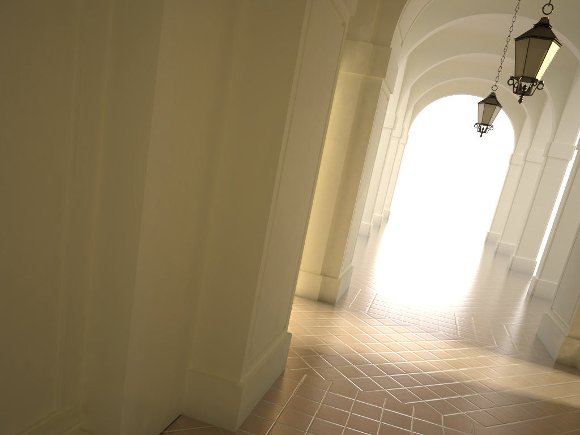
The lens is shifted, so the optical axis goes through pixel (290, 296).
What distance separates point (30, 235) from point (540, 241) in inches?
630

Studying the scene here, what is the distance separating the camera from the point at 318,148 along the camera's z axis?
4627 millimetres

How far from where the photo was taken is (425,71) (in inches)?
610

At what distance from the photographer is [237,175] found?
370cm

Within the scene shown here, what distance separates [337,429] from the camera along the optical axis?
4510mm

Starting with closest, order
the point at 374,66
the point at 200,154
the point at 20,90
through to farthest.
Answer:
the point at 20,90, the point at 200,154, the point at 374,66

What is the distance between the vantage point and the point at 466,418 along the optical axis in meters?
5.21

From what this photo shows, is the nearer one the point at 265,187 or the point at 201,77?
the point at 201,77

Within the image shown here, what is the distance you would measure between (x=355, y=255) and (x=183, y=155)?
1022 cm

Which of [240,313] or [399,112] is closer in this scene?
[240,313]

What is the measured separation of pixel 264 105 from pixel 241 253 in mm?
1089

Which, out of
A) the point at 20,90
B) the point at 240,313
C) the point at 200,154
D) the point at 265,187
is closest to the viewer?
the point at 20,90

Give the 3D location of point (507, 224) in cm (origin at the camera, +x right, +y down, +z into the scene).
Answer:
(844, -282, 1923)

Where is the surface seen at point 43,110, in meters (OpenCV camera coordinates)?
(-1.20, -0.91, 2.42)

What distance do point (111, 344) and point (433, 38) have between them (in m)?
15.5

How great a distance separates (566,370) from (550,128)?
45.9 feet

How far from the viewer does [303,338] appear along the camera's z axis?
652cm

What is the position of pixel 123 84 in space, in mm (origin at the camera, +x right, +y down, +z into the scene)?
(-911, -1165, 2720)

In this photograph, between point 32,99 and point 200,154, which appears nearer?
point 32,99

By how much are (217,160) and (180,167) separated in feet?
1.82

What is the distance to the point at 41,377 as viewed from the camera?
2.91m

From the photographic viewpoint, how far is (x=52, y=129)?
2.50 meters

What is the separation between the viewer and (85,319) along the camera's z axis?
3.11 meters
